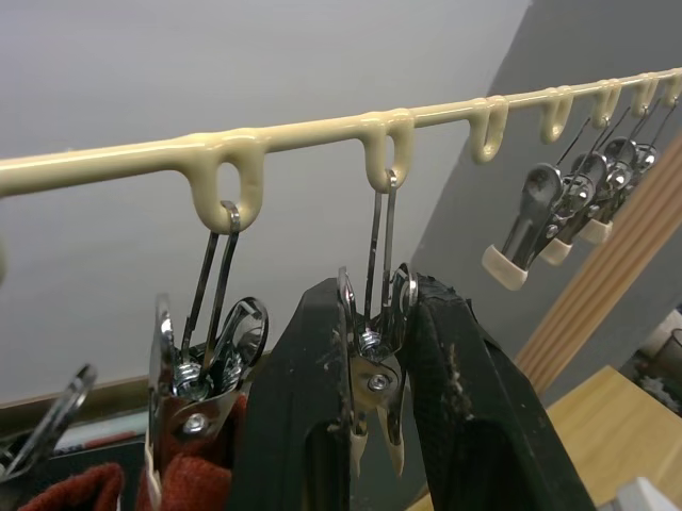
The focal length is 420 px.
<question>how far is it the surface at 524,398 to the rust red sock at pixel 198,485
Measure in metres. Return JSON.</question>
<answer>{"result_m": 0.065}</answer>
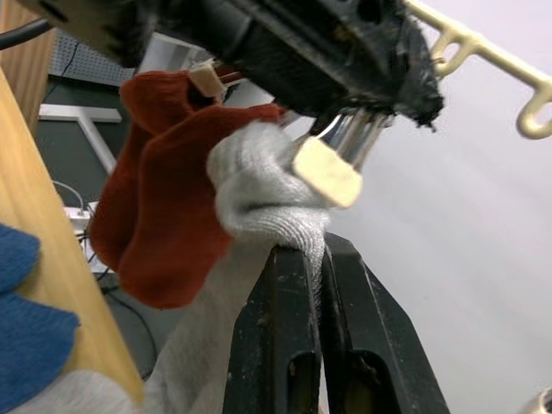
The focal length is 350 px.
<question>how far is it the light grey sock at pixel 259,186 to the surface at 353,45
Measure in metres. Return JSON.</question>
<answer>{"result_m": 0.039}</answer>
